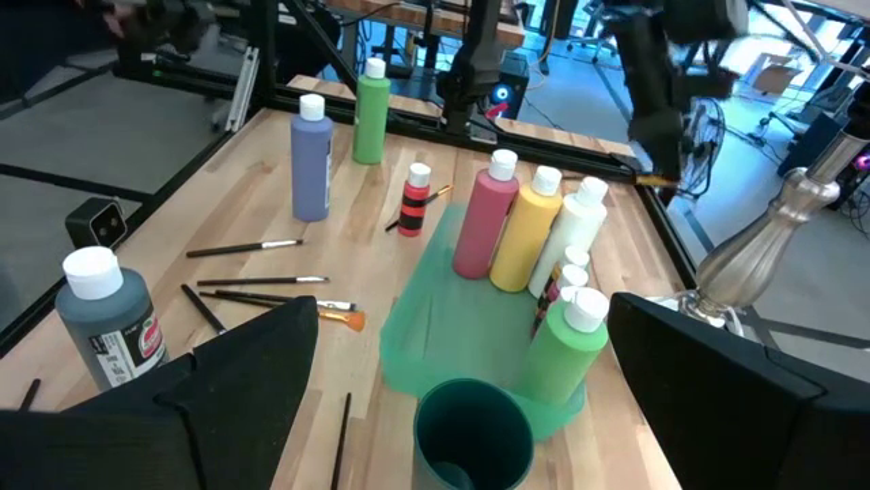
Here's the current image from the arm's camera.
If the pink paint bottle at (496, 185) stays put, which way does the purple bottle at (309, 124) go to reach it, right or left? Right.
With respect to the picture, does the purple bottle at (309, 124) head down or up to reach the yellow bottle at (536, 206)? Down.
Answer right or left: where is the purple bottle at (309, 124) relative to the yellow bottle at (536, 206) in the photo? Left.
